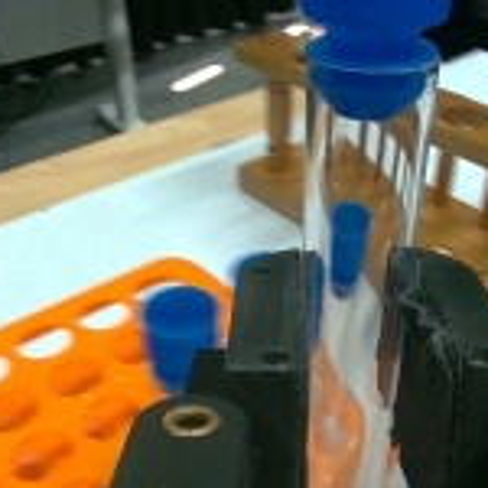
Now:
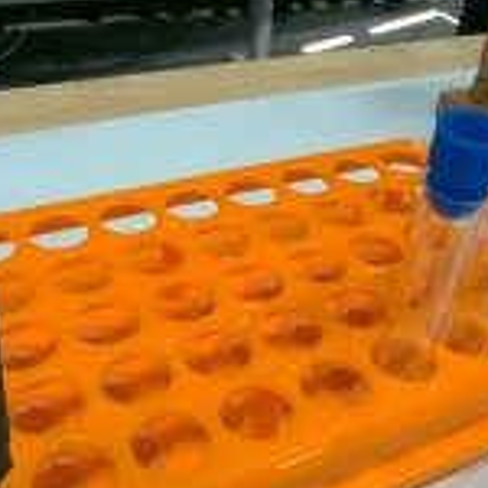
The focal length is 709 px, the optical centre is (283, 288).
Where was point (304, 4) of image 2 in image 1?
[167, 42]
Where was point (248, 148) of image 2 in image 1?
[37, 273]
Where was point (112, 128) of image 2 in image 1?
out of view
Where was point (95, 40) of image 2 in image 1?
out of view
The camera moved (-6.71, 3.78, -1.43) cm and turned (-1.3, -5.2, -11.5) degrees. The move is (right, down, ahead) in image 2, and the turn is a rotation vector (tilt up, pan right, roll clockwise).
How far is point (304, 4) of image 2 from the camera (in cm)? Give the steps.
Match in image 1: (167, 42)
Lens distortion: small
Corrected for the turn = (167, 42) rotated by (1.3, 5.2, 11.5) degrees = (284, 14)
Shift in x = 284 − 304 = -20 px
Pixels from centre = 284 − 283 = 1 px
Depth = (focal length × move right − pixels from centre × move ahead) ÷ shift = (709 × (-6.71) − 1 × (-1.43)) ÷ (-20) = (-4757.39 − (-1.43)) ÷ (-20) = -4755.96 ÷ (-20) = 237.8 cm
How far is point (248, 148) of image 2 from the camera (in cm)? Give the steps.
Match in image 1: (37, 273)
Lens distortion: small
Corrected for the turn = (37, 273) rotated by (1.3, 5.2, 11.5) degrees = (116, 216)
Shift in x = 116 − 248 = -132 px
Pixels from centre = 116 − 283 = -167 px
Depth = (focal length × move right − pixels from centre × move ahead) ÷ shift = (709 × (-6.71) − (-167) × (-1.43)) ÷ (-132) = (-4757.39 − 238.81) ÷ (-132) = -4996.2 ÷ (-132) = 37.9 cm
